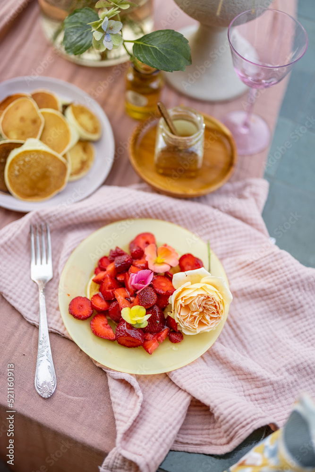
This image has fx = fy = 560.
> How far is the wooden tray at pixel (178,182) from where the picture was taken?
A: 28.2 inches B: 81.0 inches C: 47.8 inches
A
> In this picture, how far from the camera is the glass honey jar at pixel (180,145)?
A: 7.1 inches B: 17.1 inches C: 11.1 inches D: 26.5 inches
D
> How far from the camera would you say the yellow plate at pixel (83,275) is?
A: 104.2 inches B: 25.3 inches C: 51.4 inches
B
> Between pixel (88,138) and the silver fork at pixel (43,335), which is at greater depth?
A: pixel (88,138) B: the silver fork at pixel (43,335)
A
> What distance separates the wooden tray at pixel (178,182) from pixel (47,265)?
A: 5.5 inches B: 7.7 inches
B
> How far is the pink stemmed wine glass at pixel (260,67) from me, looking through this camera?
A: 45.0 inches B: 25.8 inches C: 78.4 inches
B
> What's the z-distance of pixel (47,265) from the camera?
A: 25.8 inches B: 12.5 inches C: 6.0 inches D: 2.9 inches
A
